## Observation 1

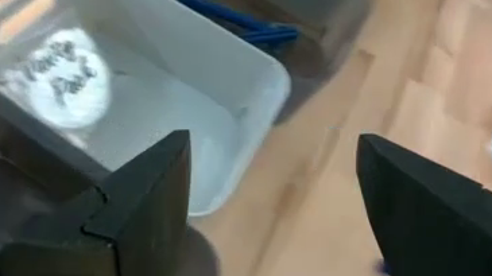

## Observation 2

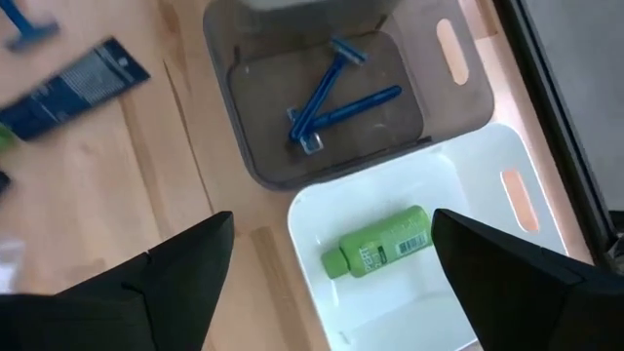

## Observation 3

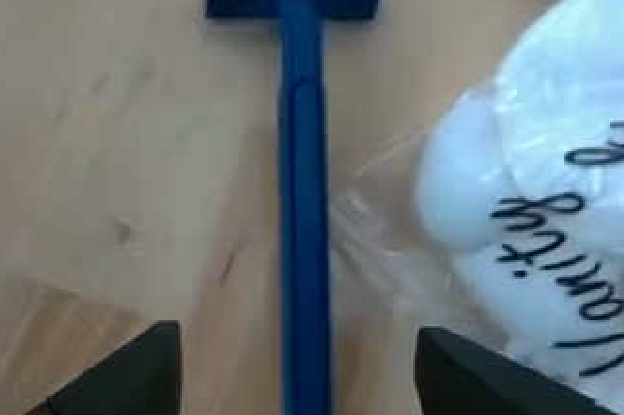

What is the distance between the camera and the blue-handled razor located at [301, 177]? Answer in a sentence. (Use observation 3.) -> I'd say 0.130 m.
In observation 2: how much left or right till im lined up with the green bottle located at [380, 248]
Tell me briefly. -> Around 0.046 m right.
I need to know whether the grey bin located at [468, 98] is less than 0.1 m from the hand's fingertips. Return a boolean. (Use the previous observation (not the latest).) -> false
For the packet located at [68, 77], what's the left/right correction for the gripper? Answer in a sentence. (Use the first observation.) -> I'd say 0.134 m left.
